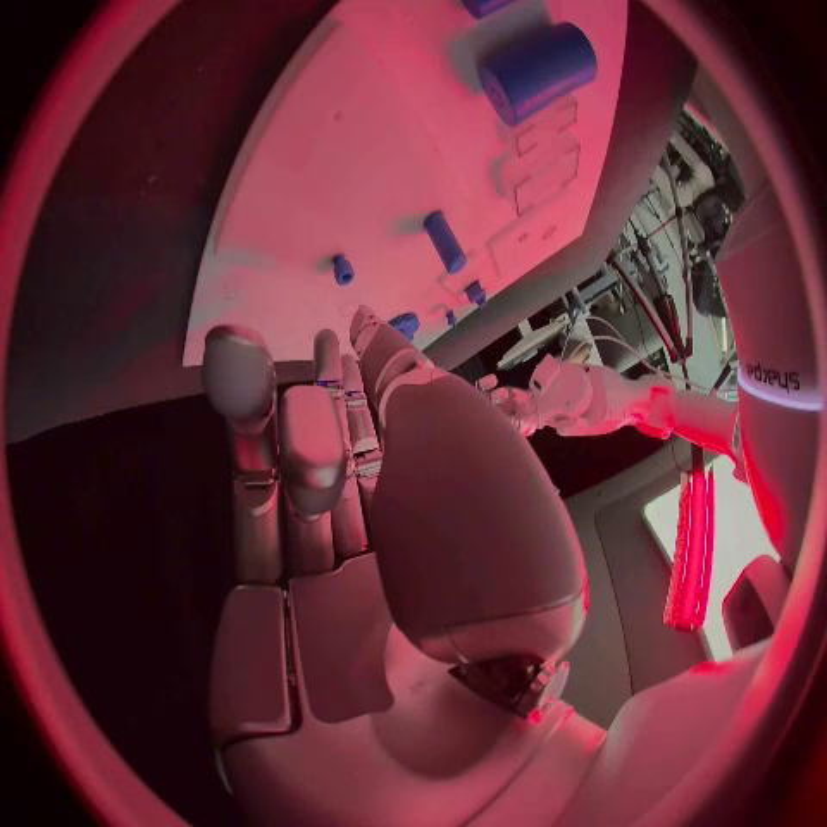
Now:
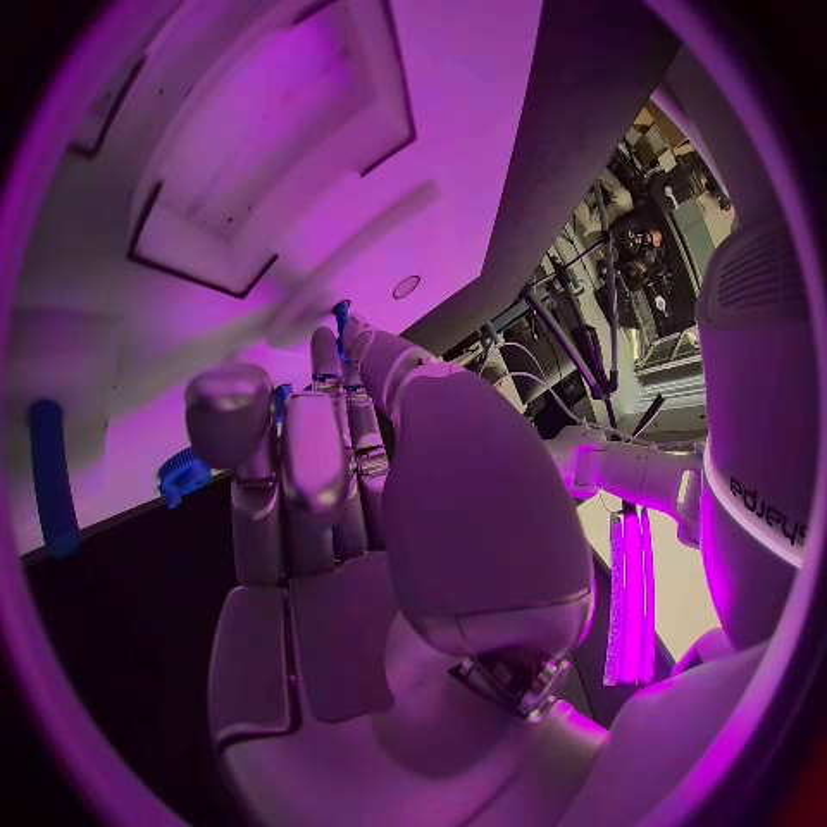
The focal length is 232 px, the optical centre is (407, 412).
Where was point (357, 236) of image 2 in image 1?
[541, 204]
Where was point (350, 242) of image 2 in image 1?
[538, 206]
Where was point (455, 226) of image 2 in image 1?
[573, 204]
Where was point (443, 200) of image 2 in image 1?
[571, 192]
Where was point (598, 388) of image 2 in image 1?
[676, 352]
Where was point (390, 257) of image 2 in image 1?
[547, 216]
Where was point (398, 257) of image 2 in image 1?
[549, 217]
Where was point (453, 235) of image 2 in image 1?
[572, 208]
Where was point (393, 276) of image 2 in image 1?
[544, 226]
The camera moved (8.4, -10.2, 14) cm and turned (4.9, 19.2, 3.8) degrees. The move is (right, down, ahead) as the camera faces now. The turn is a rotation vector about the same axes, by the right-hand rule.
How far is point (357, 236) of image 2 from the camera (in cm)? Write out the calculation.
Match in image 1: (541, 204)
Lens distortion: too large to triangulate
Estimated depth ≈ 9.4 cm
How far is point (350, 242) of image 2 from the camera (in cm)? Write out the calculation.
Match in image 1: (538, 206)
Lens distortion: too large to triangulate
Estimated depth ≈ 9.4 cm
